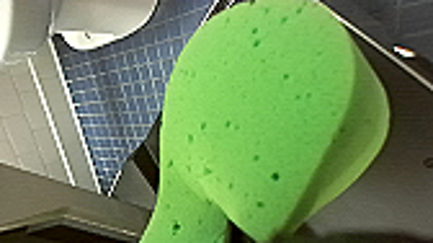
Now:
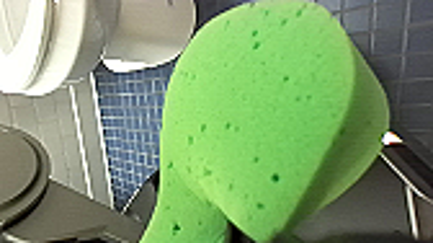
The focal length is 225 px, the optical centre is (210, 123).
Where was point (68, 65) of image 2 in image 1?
[4, 26]
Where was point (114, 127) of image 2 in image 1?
[90, 114]
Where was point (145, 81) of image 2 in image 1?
[115, 56]
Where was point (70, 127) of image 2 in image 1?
[41, 120]
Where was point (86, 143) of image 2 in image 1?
[62, 135]
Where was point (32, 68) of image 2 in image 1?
out of view
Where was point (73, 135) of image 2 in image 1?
[45, 128]
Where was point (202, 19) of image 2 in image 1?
out of view
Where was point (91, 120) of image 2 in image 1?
[63, 109]
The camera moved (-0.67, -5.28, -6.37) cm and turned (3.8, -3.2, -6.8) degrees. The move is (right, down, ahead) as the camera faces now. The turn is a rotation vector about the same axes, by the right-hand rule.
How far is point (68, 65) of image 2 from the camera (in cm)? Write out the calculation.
In image 1: (4, 26)
Lens distortion: small
Corrected for the turn = (4, 26) rotated by (-3.8, 3.2, 6.8) degrees = (42, 26)
Disparity in y = 26 - 65 = -39 px
Pixels from centre = 26 - 123 = -97 px
Depth = (focal length · move down - pixels from centre · move ahead) / disparity = (225 · (-5.28) - (-97) · (-6.37)) / (-39) = (-1188 - 617.89) / (-39) = -1805.89 / (-39) = 46.3 cm
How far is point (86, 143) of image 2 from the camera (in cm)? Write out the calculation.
In image 1: (62, 135)
Lens distortion: small
Corrected for the turn = (62, 135) rotated by (-3.8, 3.2, 6.8) degrees = (78, 133)
Disparity in y = 133 - 143 = -10 px
Pixels from centre = 133 - 123 = 10 px
Depth = (focal length · move down - pixels from centre · move ahead) / disparity = (225 · (-5.28) - 10 · (-6.37)) / (-10) = (-1188 - (-63.7)) / (-10) = -1124.3 / (-10) = 112.4 cm
